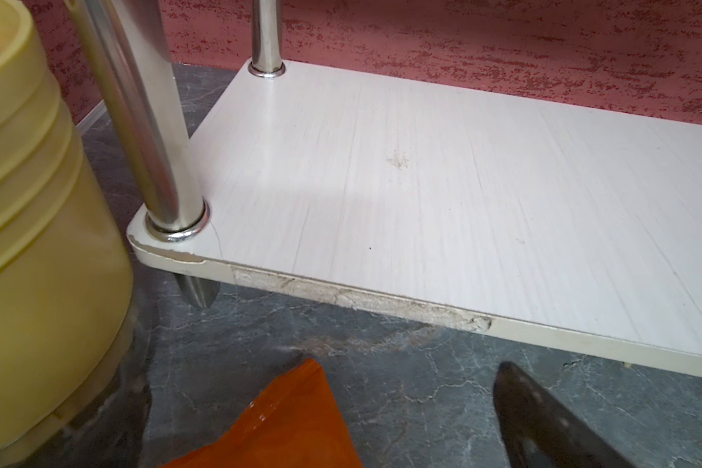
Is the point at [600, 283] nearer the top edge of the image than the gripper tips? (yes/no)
Yes.
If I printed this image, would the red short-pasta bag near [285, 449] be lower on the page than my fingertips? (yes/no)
Yes.
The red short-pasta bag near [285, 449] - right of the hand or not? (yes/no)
No.
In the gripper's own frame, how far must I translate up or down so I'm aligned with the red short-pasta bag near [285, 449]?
Down 5.9 cm.
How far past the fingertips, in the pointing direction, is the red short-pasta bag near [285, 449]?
1.7 cm.
